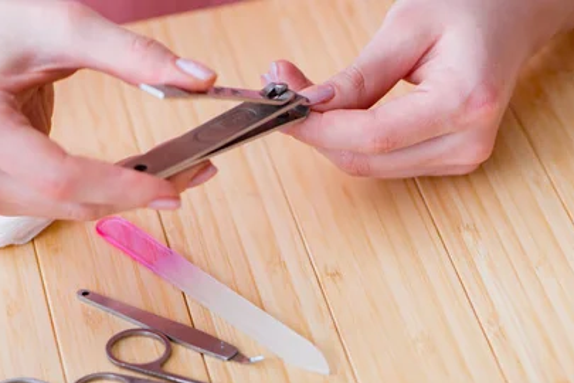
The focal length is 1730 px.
Operator: Estimate the real-world distance between the spot at pixel (434, 87) and the nail file located at (213, 294).
Robot: ~11.2 cm
Operator: Report the depth value at the small scissor located at (163, 382).
Robot: ~61.3 cm
Operator: Would you say the nail file located at (213, 294) lies more than 100 cm from where the camera is? (Y/N)
Robot: N
Operator: If you measured straight from the small scissor located at (163, 382) to the spot at pixel (199, 87) with a ruler, what would you get?
Robot: ~10.6 cm
Operator: i need the depth for the spot at pixel (167, 265)
Robot: ~65.5 cm
Operator: Find the depth of the metal nail clipper located at (220, 126).
Robot: ~61.1 cm
